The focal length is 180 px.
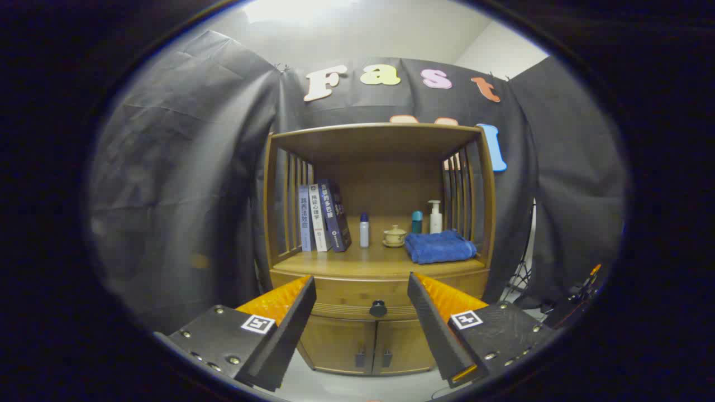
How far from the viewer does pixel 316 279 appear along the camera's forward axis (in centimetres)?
38.0

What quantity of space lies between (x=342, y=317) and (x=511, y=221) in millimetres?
979

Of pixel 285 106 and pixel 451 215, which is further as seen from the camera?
pixel 285 106

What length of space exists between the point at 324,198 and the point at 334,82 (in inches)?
34.14

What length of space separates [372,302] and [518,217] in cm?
95.0

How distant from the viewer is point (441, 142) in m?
0.469

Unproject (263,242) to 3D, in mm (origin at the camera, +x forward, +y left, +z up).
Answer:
(762, 459, -181)

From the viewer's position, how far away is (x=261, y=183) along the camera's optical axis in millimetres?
777

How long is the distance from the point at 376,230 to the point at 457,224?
324mm

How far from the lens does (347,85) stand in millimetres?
831

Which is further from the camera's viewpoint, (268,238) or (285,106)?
(285,106)

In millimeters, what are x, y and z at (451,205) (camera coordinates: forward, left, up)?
(645, -343, 15)

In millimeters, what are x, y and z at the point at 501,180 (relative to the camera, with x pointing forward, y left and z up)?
(746, -735, 172)

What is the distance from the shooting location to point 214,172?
1.721ft

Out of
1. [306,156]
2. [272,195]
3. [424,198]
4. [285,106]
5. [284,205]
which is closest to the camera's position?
[272,195]

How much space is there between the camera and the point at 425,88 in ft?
2.554

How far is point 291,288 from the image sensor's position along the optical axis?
11.1 cm

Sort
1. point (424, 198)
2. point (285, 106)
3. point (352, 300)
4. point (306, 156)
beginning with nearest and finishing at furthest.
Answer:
point (352, 300) < point (306, 156) < point (424, 198) < point (285, 106)

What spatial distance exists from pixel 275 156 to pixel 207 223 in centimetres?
41.6

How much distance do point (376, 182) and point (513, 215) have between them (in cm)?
79.3

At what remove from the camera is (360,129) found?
408 millimetres

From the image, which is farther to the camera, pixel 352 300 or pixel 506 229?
pixel 506 229

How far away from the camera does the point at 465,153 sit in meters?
0.471
